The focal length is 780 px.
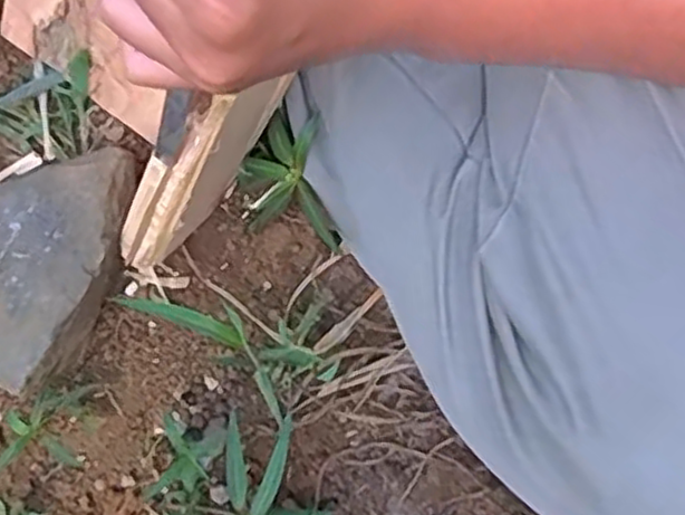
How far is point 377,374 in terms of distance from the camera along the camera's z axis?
0.491m

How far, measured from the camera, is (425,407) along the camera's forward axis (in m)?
0.487

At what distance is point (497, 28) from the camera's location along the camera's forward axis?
27.8 centimetres

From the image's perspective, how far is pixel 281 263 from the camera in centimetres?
51.2

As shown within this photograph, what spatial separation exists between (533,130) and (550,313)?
0.238ft

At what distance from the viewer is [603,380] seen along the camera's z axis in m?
0.298

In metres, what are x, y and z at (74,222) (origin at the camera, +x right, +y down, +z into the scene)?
(-0.162, -0.021, 0.448)

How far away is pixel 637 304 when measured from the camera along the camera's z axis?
0.297 metres

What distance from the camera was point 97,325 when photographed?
1.674 feet

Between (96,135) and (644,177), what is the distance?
13.74 inches

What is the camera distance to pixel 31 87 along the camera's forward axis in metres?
0.501

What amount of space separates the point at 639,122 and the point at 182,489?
35.3 cm

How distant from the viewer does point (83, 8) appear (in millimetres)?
469

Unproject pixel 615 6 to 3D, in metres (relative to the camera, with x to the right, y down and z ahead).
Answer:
(0.086, -0.081, 0.265)

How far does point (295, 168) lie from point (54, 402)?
0.229 metres

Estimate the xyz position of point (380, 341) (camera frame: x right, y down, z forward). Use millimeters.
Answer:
(21, 52, 500)

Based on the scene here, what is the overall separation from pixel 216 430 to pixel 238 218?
0.464 feet
